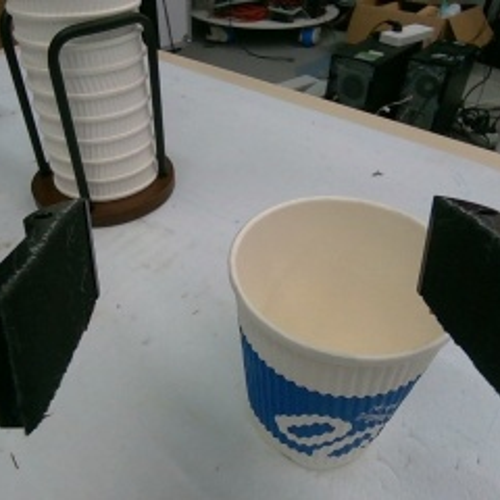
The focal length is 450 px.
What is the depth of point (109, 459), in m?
0.19
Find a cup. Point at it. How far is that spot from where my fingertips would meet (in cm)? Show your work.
Where the fingertips would meet: pixel (258, 275), depth ~ 11.2 cm
Cup: pixel (326, 359), depth ~ 12.7 cm
Forward = object depth - fingertip depth = 12.7 - 11.2 = 1.5 cm
Right of the fingertips ~ 2.0 cm
Down from the fingertips ~ 2.4 cm
Distance = sqrt(forward**2 + right**2 + down**2) = sqrt(1.5**2 + 2.0**2 + 2.4**2) = 3.5 cm
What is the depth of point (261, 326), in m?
0.13
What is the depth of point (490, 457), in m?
0.19
